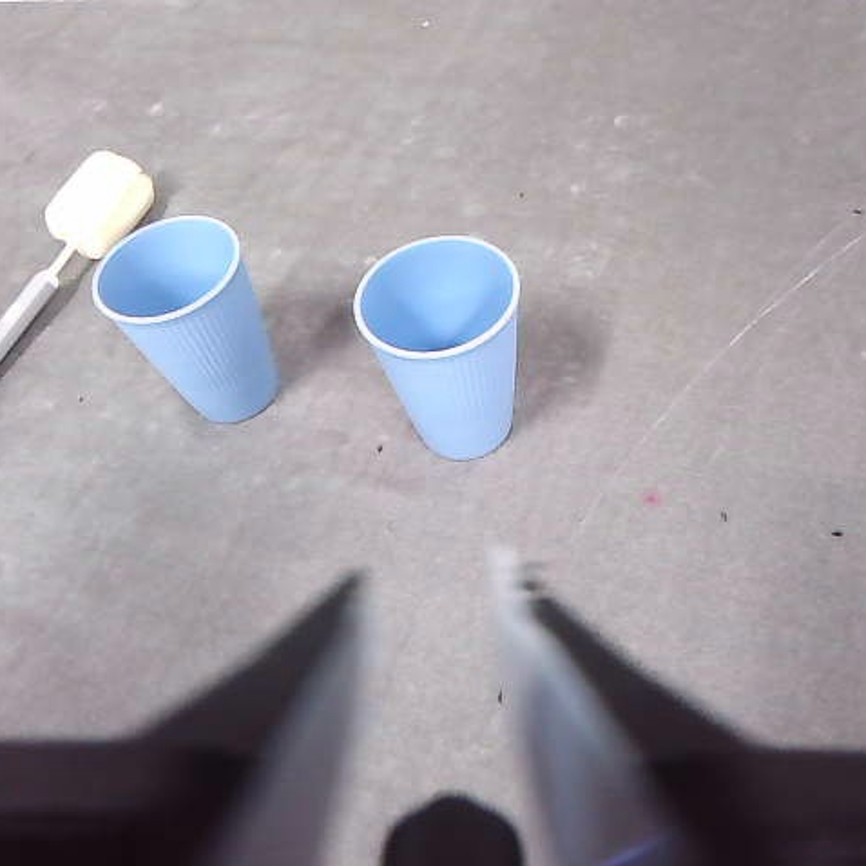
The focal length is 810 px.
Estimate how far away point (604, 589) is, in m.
0.409
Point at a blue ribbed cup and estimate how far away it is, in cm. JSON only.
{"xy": [169, 285], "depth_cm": 48.3}
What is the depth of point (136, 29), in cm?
82.3
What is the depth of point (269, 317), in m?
0.558
